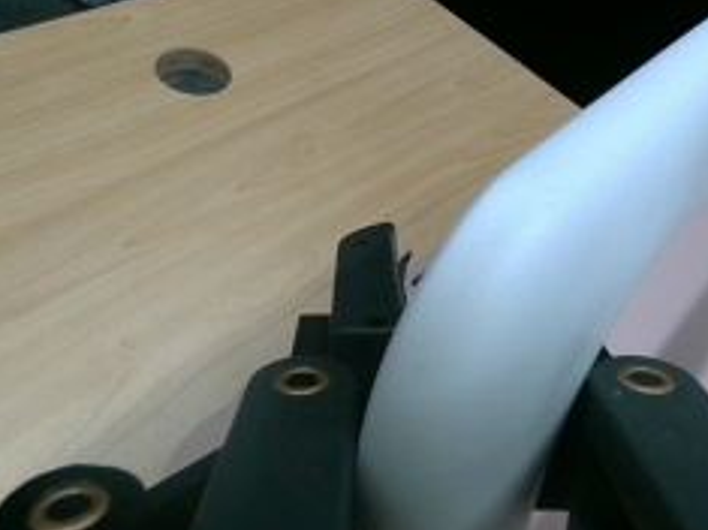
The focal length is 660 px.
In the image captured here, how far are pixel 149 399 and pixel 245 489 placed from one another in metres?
0.26

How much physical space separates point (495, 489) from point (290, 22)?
0.49 meters

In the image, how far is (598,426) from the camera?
7.3 centimetres

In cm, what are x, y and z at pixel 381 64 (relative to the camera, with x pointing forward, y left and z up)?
(51.3, -2.2, 15.4)

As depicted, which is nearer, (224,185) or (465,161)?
(224,185)

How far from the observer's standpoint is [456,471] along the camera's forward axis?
0.241 ft

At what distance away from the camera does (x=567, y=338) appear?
7.4 cm

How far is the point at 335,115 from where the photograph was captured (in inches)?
18.12

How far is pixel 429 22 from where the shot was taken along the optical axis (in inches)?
22.34

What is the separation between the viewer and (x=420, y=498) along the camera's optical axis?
0.07m

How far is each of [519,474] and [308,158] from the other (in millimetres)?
367

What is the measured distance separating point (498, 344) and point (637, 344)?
194mm

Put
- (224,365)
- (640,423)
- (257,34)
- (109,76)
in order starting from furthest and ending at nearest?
(257,34)
(109,76)
(224,365)
(640,423)

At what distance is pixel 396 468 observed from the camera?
75 millimetres

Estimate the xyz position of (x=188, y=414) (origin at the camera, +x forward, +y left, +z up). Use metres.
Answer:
(0.301, 0.076, -0.069)

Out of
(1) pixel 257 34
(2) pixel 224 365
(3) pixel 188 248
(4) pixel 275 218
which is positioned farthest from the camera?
(1) pixel 257 34

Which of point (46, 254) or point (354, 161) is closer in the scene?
point (46, 254)

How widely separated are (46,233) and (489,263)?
324 millimetres

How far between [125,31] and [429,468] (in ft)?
1.51

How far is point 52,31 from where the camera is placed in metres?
0.45

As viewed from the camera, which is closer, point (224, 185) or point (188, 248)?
point (188, 248)

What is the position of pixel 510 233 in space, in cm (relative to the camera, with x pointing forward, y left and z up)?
(7.2, -1.7, 0.3)

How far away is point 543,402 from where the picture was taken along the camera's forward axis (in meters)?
0.07
